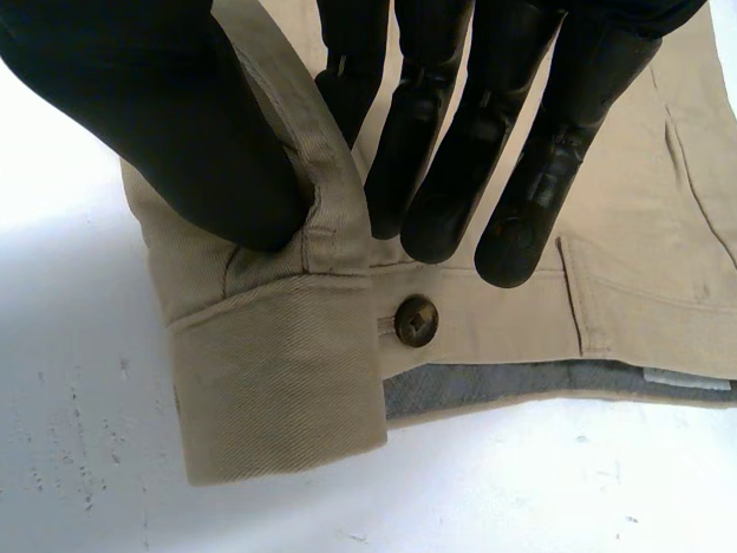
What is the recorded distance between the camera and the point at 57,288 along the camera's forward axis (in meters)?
0.133

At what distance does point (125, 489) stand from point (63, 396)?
31mm

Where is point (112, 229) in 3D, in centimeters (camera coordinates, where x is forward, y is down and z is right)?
(14.3, -1.5, -8.0)

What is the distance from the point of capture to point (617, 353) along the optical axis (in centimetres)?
21.9

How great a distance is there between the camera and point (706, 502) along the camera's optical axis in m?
0.241

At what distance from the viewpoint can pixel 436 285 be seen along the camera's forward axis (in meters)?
0.179

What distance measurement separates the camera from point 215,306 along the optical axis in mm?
100

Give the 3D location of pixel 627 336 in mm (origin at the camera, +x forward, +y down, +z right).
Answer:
(225, 29, 125)

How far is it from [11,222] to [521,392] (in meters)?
0.195

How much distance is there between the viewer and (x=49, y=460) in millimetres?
123

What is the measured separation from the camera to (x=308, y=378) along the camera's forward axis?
0.095 metres

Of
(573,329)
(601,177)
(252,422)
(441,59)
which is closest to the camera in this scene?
(252,422)

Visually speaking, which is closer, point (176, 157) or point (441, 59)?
point (176, 157)

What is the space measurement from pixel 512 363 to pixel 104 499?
15.4 cm

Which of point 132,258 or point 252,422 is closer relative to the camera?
point 252,422

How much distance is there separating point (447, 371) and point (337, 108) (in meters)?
0.108

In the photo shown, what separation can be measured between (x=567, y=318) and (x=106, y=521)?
0.189 metres

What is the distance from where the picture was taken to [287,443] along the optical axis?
0.094 metres

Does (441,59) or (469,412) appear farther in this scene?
(469,412)

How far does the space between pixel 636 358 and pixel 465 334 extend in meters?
0.098

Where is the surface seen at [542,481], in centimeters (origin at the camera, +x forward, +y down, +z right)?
(19.6, 8.6, 7.3)

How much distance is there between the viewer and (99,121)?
62 millimetres

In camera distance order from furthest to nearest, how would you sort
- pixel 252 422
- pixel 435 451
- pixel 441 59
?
pixel 435 451, pixel 441 59, pixel 252 422
